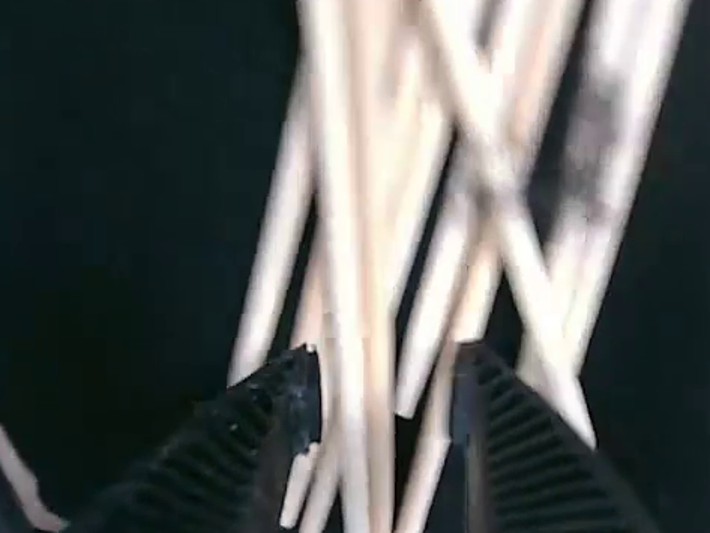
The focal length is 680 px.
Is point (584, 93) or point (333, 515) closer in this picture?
point (584, 93)

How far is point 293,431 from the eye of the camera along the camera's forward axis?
122 millimetres

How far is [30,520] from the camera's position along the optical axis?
0.160 meters

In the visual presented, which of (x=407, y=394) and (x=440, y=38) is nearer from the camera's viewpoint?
(x=440, y=38)

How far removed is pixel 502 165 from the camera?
12.5 cm

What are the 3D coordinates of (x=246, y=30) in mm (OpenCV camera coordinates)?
(-18, -40, 118)

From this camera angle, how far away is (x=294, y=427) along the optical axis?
0.123 meters

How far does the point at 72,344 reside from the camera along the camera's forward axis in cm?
14.2

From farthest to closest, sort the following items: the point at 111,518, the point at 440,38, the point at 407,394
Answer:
the point at 407,394
the point at 440,38
the point at 111,518

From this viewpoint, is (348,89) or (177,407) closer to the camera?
(348,89)

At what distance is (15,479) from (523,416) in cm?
11.7

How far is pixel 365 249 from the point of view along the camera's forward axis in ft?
0.432

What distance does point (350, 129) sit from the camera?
0.123 m

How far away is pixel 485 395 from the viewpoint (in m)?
0.115

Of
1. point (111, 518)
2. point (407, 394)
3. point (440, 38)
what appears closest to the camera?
point (111, 518)

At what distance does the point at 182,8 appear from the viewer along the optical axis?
117 mm

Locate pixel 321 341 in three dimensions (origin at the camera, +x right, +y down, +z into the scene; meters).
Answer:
(-0.007, 0.016, 0.140)

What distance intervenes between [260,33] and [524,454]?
0.266 ft

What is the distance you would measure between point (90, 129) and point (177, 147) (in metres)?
0.016

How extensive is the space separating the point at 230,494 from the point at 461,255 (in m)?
0.064

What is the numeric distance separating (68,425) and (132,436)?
0.55 inches

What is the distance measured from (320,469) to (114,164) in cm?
7.8

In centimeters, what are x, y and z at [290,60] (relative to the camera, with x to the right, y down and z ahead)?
(-1.1, -3.6, 11.9)
